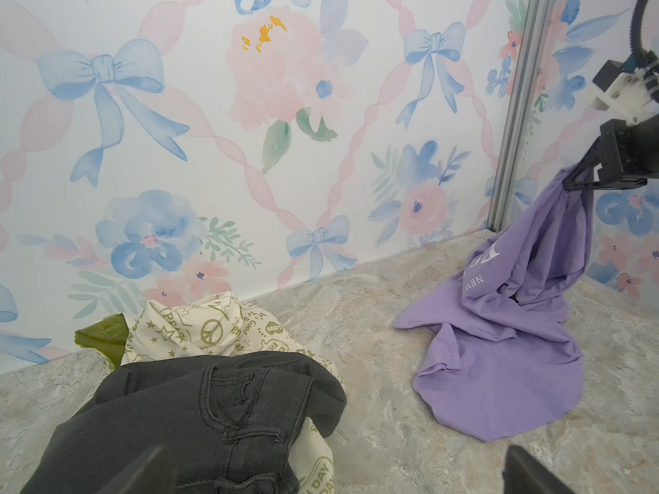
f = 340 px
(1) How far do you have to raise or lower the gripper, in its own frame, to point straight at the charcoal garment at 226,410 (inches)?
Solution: down: 7.2
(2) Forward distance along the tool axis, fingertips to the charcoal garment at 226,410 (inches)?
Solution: 7.3
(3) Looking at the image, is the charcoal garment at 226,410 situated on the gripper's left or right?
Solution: left
